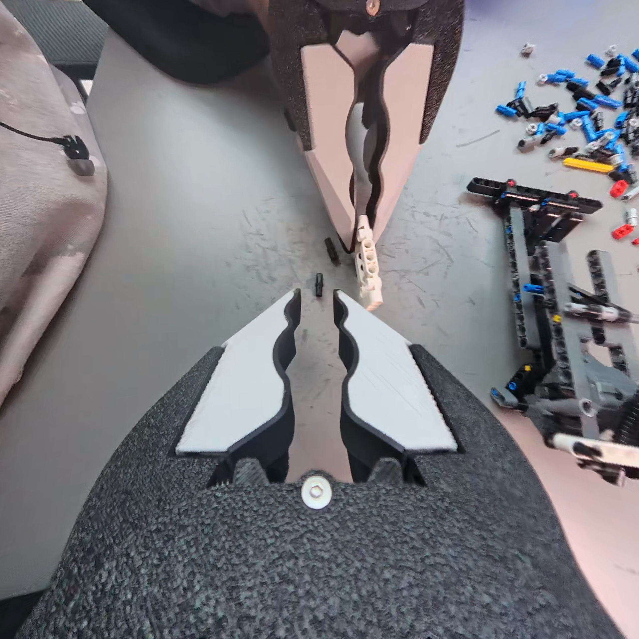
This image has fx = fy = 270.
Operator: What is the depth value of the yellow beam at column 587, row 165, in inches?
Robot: 8.8 in
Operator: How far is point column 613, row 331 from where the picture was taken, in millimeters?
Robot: 146 mm
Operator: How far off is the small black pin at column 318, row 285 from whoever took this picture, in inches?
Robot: 7.2 in
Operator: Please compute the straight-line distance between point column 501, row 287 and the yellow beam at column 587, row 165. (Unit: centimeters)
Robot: 14.0 cm
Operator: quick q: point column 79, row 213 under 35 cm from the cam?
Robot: yes
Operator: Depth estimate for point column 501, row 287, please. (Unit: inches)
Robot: 7.8 in
